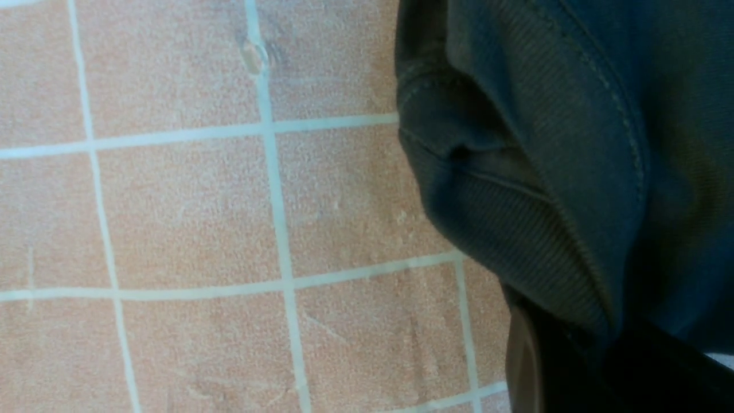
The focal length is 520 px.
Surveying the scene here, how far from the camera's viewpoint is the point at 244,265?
0.461ft

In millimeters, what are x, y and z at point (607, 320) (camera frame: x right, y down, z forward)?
(48, 22, 105)

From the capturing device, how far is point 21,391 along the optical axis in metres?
0.143

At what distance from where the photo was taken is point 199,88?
0.135 meters

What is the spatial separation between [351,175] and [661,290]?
87 mm

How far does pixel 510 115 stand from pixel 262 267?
0.075 metres

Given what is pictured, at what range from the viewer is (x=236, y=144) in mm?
137

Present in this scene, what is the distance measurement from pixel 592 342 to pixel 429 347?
0.051 meters

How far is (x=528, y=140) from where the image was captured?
0.123 metres

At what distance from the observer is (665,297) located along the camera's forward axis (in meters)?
0.138

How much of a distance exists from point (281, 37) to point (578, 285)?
9.5cm

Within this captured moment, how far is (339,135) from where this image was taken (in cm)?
13.7

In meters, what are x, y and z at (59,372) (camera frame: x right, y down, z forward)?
(-0.085, 0.044, 0.143)

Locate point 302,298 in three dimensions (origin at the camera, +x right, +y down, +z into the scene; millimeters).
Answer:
(-18, 23, 142)

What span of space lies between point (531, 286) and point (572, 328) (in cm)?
2.2

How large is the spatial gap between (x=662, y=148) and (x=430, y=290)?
7.2cm

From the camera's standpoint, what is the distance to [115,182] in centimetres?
13.7

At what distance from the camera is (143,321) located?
142 millimetres
